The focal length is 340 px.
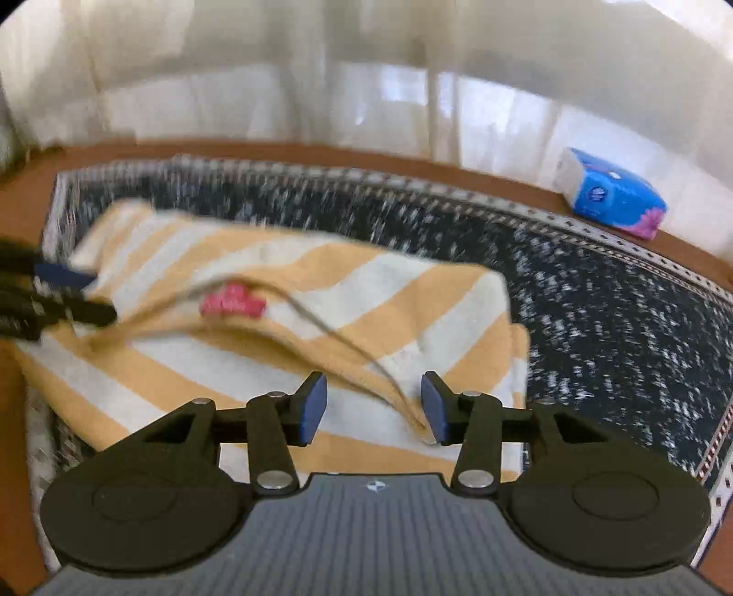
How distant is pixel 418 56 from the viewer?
33.3 cm

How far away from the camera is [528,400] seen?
0.586ft

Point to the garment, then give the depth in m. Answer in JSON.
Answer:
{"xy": [320, 293], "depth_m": 0.189}

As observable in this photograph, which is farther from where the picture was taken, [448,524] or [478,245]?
[478,245]

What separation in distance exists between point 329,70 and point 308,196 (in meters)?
0.199

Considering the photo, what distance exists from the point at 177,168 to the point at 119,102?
1.115 ft

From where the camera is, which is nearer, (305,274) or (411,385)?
(411,385)

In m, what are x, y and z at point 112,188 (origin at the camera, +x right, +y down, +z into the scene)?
(-0.344, -0.143, 0.335)

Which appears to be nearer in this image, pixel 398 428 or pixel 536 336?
pixel 398 428

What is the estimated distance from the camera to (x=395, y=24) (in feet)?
1.012

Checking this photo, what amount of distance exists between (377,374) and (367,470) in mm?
48

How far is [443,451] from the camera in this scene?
0.501ft

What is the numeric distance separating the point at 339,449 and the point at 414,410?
0.135ft

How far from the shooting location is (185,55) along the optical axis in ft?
1.220

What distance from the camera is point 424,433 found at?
0.157 m

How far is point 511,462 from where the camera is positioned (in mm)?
136

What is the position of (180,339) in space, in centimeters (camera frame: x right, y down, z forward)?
(-12.2, 2.6, 18.9)

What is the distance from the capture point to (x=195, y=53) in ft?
1.208
